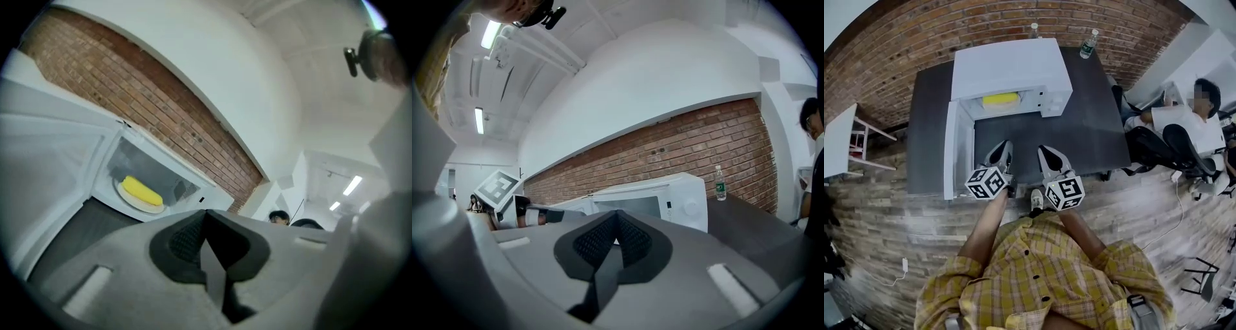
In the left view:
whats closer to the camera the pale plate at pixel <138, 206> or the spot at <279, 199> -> The pale plate at pixel <138, 206>
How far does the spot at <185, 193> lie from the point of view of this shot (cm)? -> 38.0 cm
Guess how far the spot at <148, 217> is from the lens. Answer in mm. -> 269 mm
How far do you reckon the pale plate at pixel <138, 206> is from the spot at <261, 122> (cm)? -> 109.4 cm
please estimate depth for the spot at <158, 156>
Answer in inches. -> 9.5 in
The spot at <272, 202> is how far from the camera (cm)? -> 123.6 cm
